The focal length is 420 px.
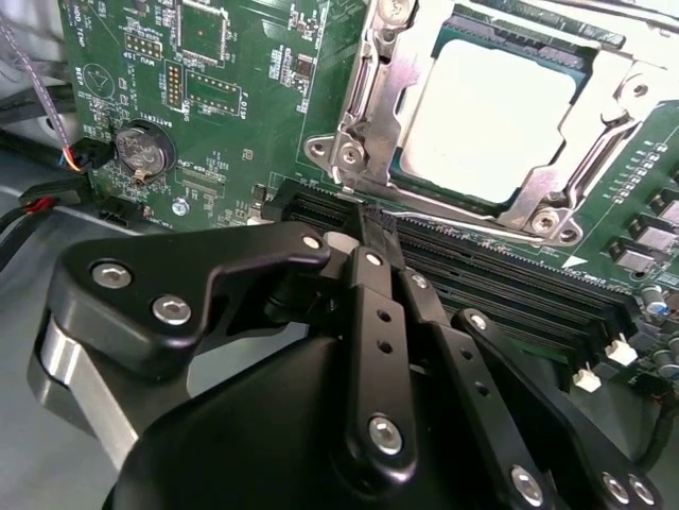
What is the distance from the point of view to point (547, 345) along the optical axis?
17.9cm

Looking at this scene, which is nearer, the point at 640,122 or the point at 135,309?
the point at 135,309

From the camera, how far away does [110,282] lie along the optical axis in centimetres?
7.3

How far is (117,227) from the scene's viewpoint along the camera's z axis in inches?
7.41

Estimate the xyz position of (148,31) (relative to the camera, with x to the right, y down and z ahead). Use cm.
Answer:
(-6.3, -7.3, 13.7)

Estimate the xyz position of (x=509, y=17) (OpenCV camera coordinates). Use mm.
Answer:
(45, -62, 110)

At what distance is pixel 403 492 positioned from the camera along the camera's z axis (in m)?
0.06

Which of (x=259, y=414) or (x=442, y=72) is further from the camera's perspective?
(x=442, y=72)

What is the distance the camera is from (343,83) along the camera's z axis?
0.13 metres

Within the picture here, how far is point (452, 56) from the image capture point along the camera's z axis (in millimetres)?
115

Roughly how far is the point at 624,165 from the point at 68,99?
0.691ft

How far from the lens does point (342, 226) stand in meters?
0.16

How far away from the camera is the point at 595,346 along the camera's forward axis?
162 mm

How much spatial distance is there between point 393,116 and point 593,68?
0.06 meters

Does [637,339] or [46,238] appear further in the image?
[46,238]

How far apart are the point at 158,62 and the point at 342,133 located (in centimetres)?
6.8

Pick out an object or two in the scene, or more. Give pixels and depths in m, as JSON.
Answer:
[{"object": "coin battery", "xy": [141, 150], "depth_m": 0.160}, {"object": "chip", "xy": [487, 116], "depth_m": 0.122}, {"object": "triangle sign", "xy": [98, 80], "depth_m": 0.153}, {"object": "green motherboard", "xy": [229, 116], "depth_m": 0.150}]

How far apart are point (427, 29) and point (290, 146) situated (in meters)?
0.06
